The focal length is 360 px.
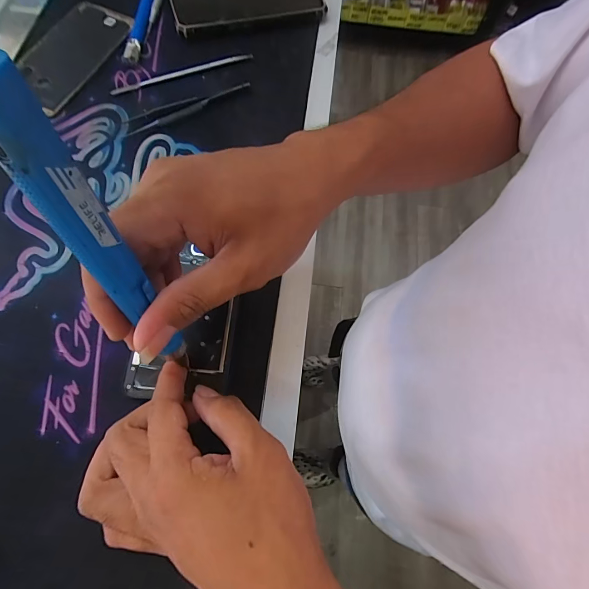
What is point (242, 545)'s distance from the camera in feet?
0.556

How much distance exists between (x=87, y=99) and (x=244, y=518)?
1.290 ft

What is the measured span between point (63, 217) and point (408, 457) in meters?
0.241

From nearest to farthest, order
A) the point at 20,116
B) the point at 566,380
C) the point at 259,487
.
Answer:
the point at 20,116 → the point at 566,380 → the point at 259,487

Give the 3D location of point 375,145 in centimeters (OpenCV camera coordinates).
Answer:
(4.8, -8.9, 21.8)

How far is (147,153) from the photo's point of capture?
33.5 cm

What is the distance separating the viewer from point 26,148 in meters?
0.105

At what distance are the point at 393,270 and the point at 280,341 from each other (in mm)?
1244

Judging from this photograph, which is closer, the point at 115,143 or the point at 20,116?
the point at 20,116

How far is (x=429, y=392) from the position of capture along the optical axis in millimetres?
236

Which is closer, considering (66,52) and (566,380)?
(566,380)

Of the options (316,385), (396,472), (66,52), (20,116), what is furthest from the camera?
(316,385)

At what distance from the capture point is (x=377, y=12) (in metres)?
1.758

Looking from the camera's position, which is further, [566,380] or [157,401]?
[157,401]

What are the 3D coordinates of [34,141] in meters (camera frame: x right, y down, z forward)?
(-0.076, -0.045, 0.106)

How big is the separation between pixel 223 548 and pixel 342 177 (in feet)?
0.649

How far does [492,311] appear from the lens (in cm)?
19.0

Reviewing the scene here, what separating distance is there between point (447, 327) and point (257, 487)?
14.4cm

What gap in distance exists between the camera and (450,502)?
203 millimetres

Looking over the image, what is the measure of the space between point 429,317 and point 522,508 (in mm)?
119

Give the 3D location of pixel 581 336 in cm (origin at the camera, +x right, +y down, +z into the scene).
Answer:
(11.6, 1.7, 14.6)

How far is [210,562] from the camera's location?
17.0cm

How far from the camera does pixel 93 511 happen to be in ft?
0.650
